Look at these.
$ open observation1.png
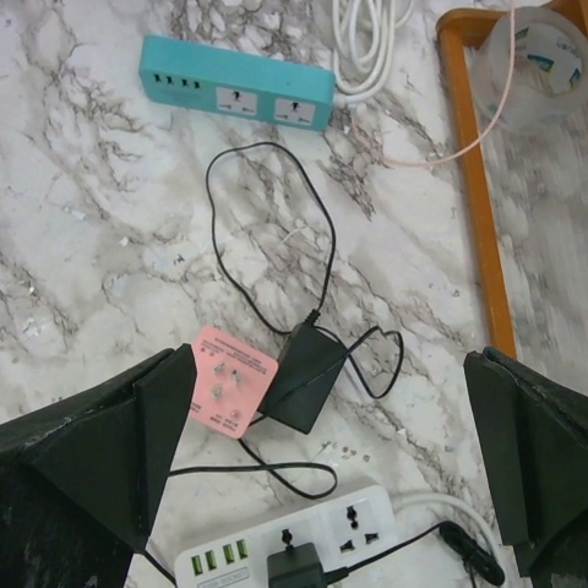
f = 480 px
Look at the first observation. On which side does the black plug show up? right
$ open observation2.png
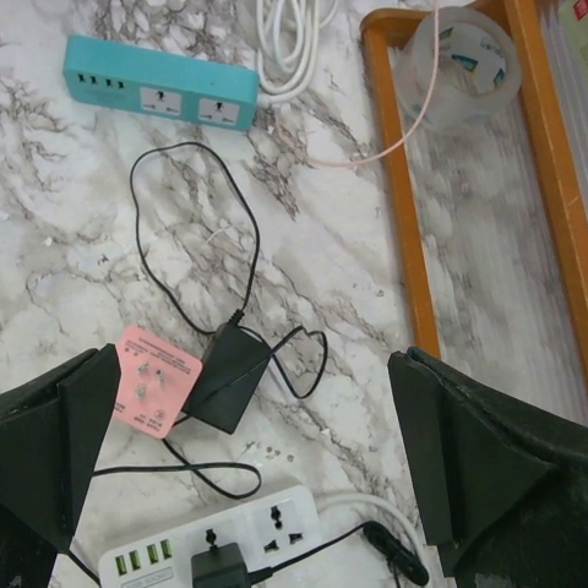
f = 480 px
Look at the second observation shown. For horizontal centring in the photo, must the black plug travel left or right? left
